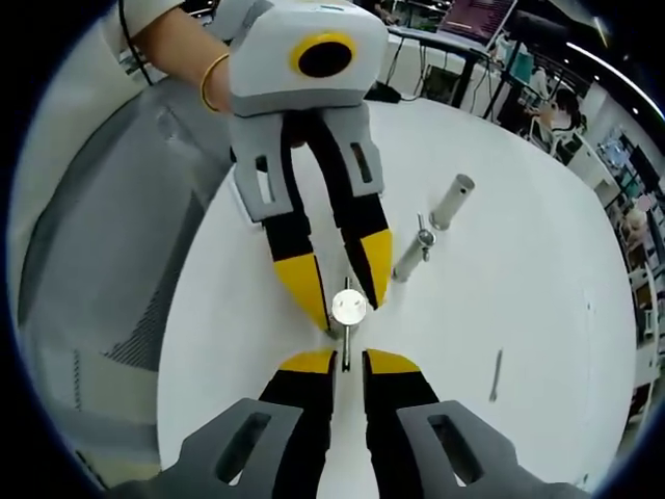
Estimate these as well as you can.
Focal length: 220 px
the spot at (291, 416) vs the spot at (183, 172), which is further away
spot at (183, 172)
the spot at (290, 313) vs the spot at (396, 107), which is further away
spot at (396, 107)
the spot at (347, 157) vs the spot at (446, 180), which is further away
spot at (446, 180)
Is the spot at (401, 412) in excess of 9 centimeters from the lens? Return a boolean.
False
